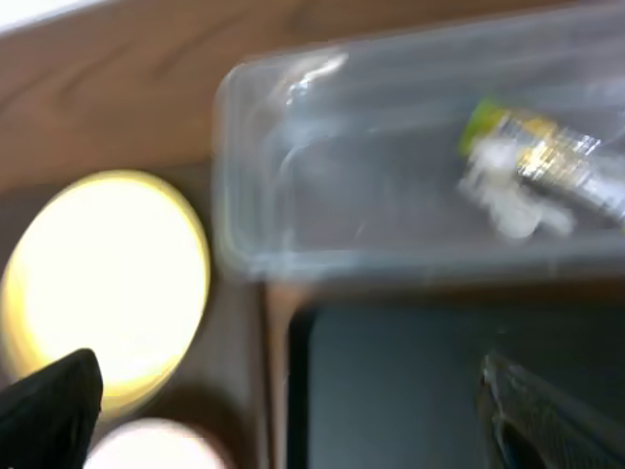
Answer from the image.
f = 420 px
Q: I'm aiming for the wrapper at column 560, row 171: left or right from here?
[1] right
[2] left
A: [1]
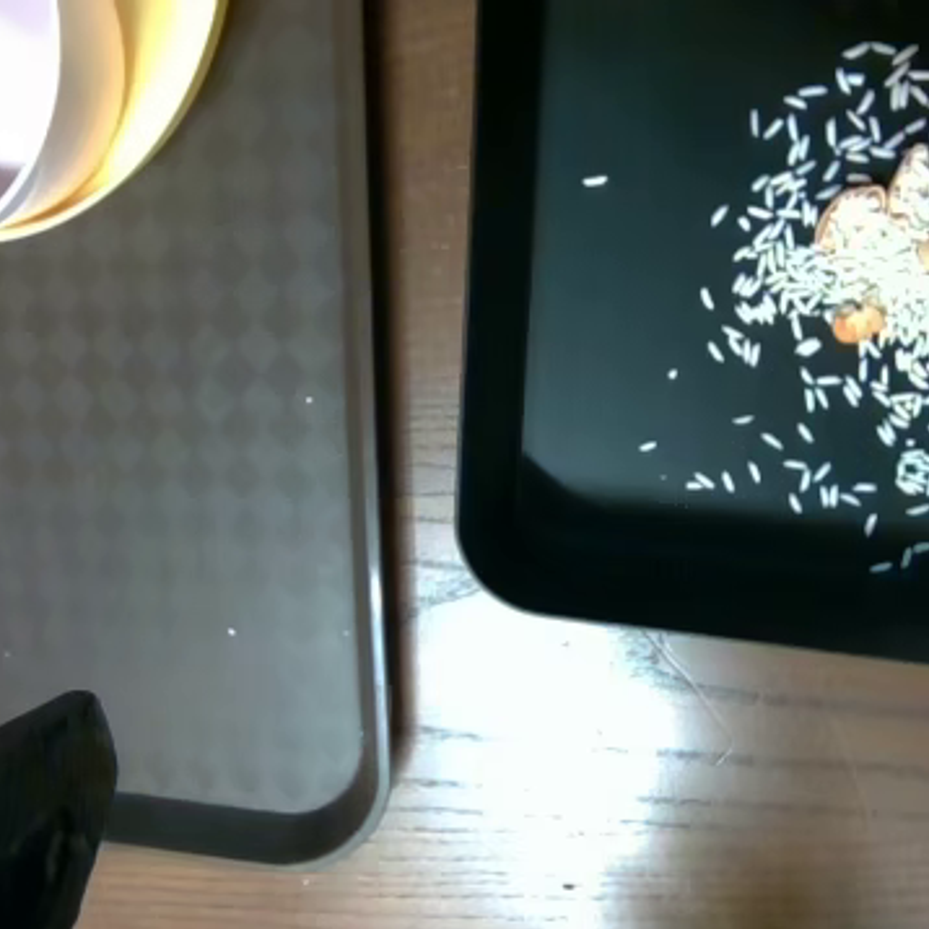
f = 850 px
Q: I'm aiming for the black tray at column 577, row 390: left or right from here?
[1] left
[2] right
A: [2]
